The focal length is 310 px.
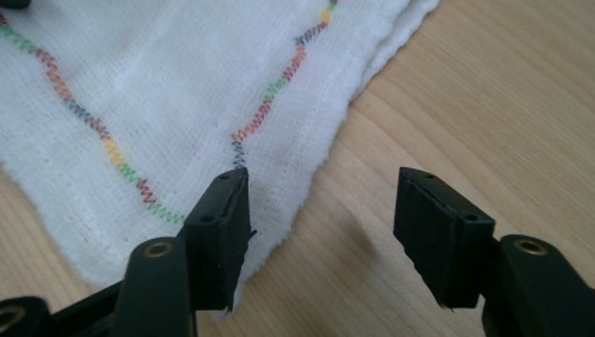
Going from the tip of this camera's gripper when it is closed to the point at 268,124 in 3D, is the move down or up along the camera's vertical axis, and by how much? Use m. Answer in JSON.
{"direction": "up", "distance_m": 0.023}

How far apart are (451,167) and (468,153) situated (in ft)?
0.041

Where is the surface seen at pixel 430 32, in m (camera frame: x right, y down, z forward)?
(0.074, -0.075, 0.169)

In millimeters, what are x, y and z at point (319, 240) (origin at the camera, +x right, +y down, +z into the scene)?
(9, 28, 117)

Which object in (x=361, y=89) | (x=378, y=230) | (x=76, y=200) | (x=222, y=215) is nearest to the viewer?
(x=222, y=215)

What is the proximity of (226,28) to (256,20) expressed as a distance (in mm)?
15

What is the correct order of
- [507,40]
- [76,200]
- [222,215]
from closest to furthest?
[222,215] < [76,200] < [507,40]

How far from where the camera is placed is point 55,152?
0.094m

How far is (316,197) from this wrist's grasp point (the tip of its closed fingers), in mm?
12

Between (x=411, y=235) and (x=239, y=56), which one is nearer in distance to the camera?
(x=411, y=235)

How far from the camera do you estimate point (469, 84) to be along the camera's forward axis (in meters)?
0.158

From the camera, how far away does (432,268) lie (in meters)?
0.075

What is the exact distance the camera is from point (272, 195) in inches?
3.94

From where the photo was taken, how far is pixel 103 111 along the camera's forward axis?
3.96 inches

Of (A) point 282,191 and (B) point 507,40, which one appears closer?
(A) point 282,191

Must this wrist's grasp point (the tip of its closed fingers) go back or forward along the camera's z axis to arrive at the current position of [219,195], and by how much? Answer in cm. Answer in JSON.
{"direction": "back", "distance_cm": 3.5}

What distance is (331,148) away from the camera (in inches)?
5.22

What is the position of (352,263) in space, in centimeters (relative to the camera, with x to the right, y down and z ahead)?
(2.1, 3.6, 11.5)

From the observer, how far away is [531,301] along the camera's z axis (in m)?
0.050

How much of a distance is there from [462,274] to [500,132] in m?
0.110

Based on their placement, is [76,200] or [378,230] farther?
[378,230]

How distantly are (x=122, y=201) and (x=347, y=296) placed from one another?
0.269 ft

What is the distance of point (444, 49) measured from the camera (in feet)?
0.541

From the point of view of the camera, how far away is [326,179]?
0.126 meters

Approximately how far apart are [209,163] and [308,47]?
0.079 m

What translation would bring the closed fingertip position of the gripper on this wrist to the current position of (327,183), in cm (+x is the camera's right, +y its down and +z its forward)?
(0.4, 0.0, 1.4)

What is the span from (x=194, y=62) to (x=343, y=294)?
109 millimetres
